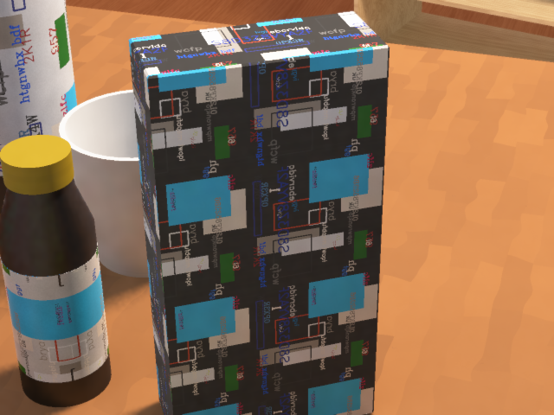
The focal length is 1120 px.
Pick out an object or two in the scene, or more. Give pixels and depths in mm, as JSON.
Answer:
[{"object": "box", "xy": [263, 213], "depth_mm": 445}]

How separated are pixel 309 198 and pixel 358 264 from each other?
42 millimetres

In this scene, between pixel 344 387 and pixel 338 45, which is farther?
pixel 344 387

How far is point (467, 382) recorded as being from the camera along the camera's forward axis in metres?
0.537

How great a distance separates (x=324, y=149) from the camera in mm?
439

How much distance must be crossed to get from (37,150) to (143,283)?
150 millimetres

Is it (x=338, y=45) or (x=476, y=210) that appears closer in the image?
(x=338, y=45)

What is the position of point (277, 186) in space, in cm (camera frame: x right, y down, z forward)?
(0.0, -0.8, 44.1)

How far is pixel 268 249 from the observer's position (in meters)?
0.455

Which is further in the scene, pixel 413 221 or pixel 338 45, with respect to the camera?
pixel 413 221

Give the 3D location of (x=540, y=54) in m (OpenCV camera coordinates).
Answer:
(0.509, -0.295, 2.166)

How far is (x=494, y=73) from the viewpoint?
0.843m

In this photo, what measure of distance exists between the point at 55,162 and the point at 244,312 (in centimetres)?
10.1

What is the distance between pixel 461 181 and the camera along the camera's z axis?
702 mm

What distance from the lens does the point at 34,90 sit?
0.614 m

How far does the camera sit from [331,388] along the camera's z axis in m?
0.503

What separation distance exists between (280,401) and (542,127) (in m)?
0.351

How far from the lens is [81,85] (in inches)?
32.76
